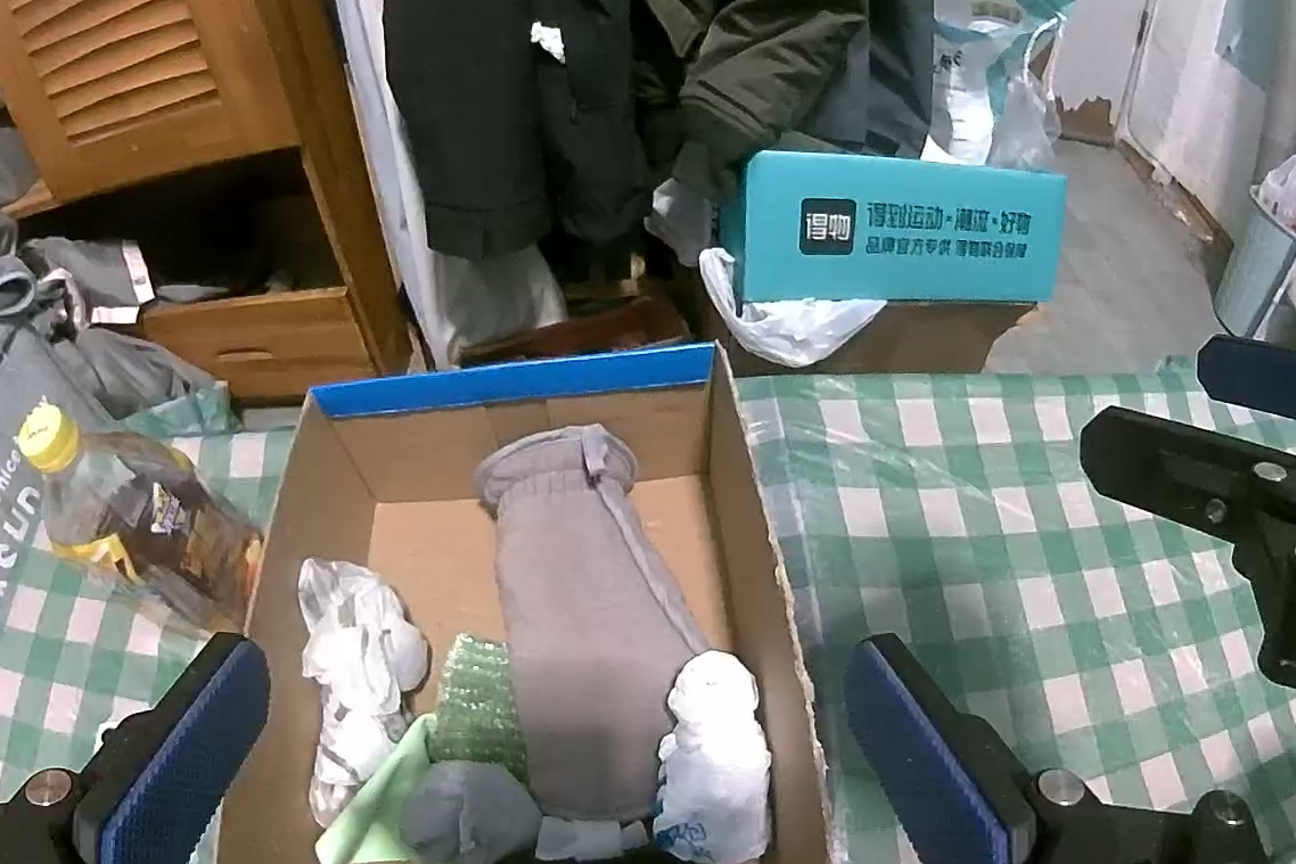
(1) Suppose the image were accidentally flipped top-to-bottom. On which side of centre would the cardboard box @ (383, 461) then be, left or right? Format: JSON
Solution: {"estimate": "left"}
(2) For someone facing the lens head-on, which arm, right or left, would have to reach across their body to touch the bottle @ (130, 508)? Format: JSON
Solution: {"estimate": "left"}
